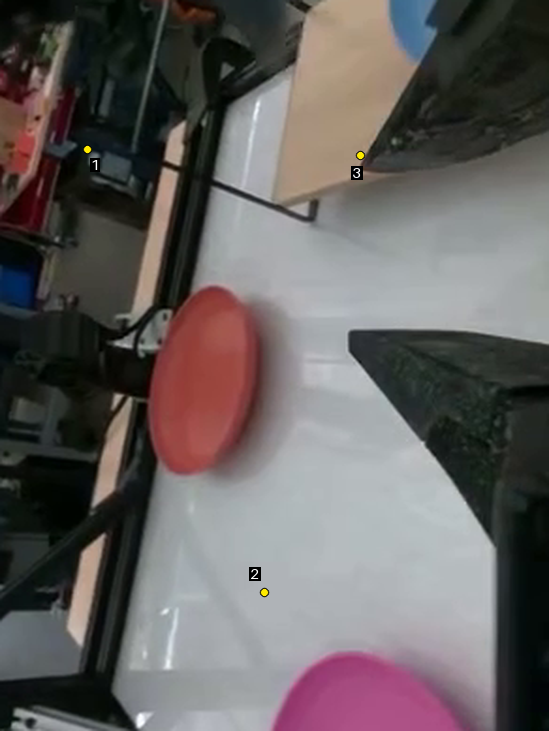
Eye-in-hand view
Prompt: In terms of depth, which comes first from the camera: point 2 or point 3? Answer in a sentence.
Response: Point 2 and point 3 differ in depth, and the closer of them is point 3.

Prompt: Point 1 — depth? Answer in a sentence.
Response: The estimated depth of point 1 from the camera is 106.0 in.

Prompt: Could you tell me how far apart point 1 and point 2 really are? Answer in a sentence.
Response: Taking depth into account, point 1 and point 2 are 103.1 in apart.

